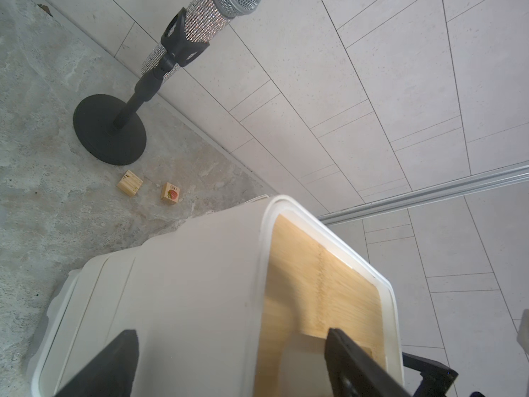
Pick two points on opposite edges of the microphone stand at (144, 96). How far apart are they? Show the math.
Real size ~ 22.6 cm
Opposite edges: (87, 150), (204, 42)
Size in pixels = sqrt((204 - 87)**2 + (150 - 42)**2) = 159 px
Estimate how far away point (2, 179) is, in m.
0.284
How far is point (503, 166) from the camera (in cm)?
59.1
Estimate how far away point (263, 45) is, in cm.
42.3
